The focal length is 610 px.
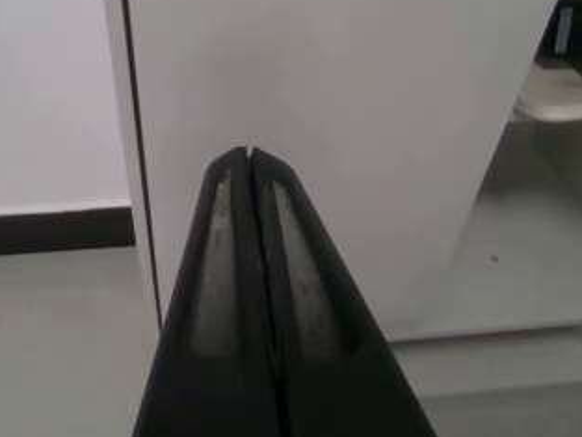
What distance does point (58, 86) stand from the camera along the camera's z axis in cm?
57.9

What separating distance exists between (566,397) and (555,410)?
2.3 centimetres

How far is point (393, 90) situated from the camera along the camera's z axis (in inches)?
14.04

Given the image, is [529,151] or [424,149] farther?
[529,151]

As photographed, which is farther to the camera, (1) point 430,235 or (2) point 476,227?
(2) point 476,227

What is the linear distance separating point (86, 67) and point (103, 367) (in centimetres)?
32.0

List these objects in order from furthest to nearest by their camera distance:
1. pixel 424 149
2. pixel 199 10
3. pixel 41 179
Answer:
1. pixel 41 179
2. pixel 424 149
3. pixel 199 10

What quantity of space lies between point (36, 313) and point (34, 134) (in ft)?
0.684

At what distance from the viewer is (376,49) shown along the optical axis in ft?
1.097

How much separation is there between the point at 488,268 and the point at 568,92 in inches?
8.45

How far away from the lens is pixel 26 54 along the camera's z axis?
1.800 ft

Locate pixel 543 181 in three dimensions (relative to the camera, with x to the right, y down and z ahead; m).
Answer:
(0.273, -0.042, 0.714)

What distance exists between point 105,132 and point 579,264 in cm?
50.2

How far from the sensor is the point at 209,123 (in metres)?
0.344

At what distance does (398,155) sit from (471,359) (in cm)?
39.0

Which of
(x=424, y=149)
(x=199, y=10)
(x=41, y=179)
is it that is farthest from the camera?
(x=41, y=179)

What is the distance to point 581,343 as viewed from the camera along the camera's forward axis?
739mm

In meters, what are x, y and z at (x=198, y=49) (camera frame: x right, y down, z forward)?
(-0.049, -0.088, 0.308)

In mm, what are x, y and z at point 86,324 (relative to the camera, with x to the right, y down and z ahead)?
(-235, 121, 668)

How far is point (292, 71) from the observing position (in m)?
0.333

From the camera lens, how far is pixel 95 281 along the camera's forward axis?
0.700 metres

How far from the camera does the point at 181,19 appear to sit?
0.965 feet

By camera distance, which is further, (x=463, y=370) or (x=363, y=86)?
(x=463, y=370)
